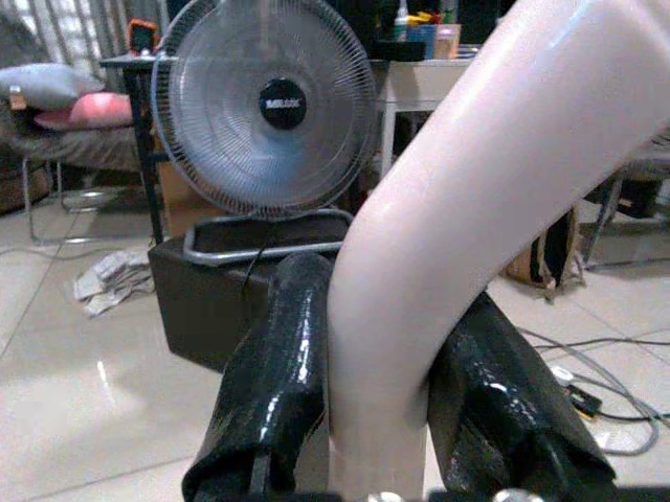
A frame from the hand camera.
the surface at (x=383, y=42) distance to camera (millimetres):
1080
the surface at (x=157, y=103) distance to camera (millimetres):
753
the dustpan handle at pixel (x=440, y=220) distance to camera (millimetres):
61
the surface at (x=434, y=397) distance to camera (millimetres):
70
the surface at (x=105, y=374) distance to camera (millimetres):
989
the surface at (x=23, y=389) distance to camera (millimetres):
947
